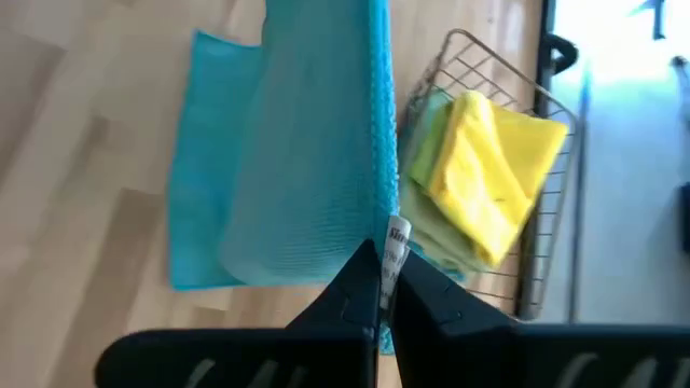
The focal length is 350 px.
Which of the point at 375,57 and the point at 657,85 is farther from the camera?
the point at 657,85

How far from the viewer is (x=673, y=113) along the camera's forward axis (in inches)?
96.81

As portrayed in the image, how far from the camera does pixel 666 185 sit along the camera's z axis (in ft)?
7.65

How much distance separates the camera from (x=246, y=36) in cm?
41.2

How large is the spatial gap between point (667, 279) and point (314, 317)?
3018 millimetres

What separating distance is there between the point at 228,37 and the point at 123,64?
0.374ft

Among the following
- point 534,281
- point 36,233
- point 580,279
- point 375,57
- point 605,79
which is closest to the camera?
point 375,57

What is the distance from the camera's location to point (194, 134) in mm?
372

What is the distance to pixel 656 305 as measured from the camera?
214.3 centimetres

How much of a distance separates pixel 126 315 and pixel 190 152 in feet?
0.56

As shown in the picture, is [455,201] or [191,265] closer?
[191,265]

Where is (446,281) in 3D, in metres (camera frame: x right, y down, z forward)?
(0.021, 0.019, 0.076)

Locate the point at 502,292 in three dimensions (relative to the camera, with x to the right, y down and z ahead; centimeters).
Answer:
(23.3, 14.8, 52.8)

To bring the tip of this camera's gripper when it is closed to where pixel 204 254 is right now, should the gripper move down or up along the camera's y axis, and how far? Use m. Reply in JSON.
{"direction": "down", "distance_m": 0.043}

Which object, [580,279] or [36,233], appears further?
[580,279]

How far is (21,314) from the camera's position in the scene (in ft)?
1.00

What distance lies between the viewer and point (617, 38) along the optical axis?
7.551 feet

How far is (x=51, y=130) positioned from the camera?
1.072 ft

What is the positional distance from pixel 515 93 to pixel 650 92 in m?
2.60

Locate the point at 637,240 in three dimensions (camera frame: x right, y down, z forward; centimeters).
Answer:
(179.0, 28.3, 214.8)

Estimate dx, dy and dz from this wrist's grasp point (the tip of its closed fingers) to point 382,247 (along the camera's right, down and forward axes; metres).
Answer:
(-0.002, -0.005, -0.017)

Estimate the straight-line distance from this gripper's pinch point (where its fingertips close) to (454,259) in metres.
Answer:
0.38

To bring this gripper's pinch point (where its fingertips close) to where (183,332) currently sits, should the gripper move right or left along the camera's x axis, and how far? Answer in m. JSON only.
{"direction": "left", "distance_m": 0.027}

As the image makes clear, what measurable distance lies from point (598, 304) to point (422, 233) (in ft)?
6.78

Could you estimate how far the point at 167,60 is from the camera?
0.38 m

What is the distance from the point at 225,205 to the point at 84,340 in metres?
0.17

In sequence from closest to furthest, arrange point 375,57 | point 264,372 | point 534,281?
point 264,372 < point 375,57 < point 534,281
